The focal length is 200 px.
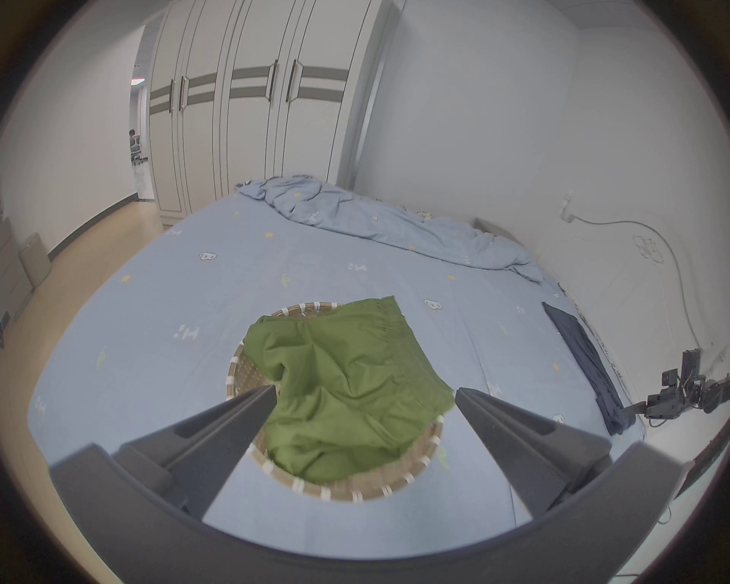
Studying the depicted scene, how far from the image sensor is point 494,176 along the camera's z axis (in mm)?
1365

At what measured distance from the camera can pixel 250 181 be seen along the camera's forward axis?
84.7 centimetres

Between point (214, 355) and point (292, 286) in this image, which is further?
point (292, 286)

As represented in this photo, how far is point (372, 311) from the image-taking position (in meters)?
0.291

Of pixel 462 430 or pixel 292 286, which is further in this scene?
pixel 292 286

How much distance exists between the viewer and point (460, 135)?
119.2 centimetres

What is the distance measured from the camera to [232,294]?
37.0 cm

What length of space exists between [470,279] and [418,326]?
38.0 centimetres

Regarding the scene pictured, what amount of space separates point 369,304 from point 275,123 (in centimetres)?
121.4

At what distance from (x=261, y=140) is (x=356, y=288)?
3.728 ft

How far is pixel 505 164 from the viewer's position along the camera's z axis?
4.182ft

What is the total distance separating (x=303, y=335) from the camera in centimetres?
26.7

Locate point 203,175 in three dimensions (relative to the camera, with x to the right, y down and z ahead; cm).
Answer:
(-112.3, -80.9, 99.4)

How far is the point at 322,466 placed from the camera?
0.163 m

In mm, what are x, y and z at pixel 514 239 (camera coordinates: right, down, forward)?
(1325, -467, 1459)

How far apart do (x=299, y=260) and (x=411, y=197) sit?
1.420m

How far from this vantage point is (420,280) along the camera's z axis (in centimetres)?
57.8

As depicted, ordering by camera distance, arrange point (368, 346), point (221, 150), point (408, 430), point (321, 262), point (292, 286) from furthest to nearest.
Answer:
point (221, 150), point (321, 262), point (292, 286), point (368, 346), point (408, 430)

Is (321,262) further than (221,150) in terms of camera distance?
No

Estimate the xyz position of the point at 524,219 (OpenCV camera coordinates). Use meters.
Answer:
(1.438, -0.656, 1.410)

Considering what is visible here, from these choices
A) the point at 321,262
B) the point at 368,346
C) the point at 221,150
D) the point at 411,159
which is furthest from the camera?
the point at 411,159

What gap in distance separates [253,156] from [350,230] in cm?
91.5

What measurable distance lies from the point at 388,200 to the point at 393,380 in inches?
64.99
